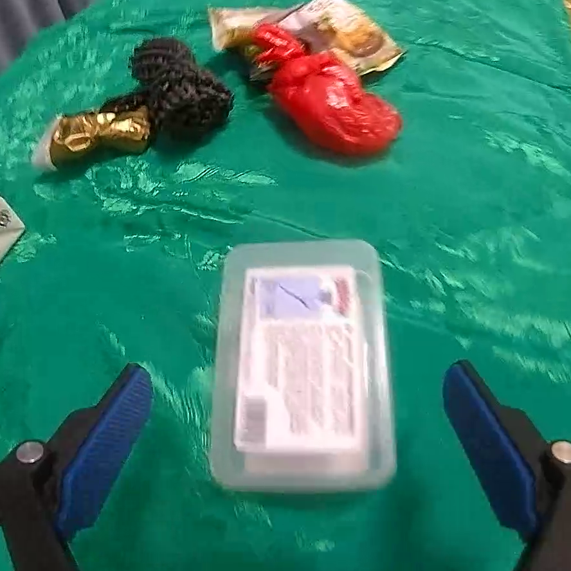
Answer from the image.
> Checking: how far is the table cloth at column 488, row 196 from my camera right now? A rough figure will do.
0.20 m
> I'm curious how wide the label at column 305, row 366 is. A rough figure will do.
0.04 m
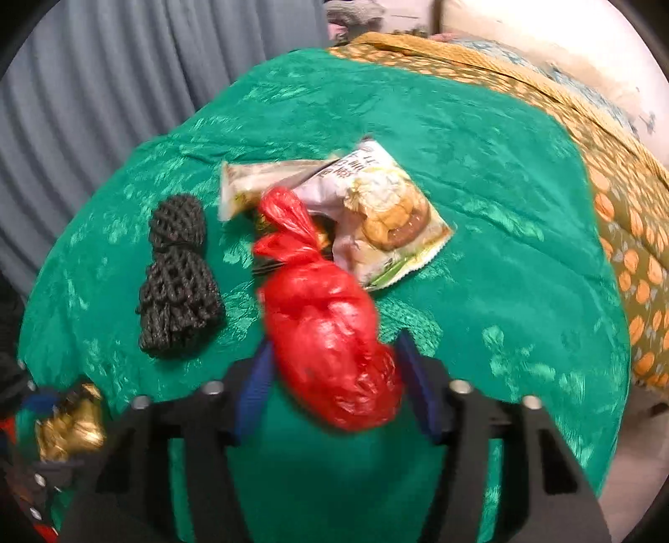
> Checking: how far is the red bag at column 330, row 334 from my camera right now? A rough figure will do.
0.10 m
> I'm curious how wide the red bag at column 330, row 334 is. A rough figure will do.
0.05 m
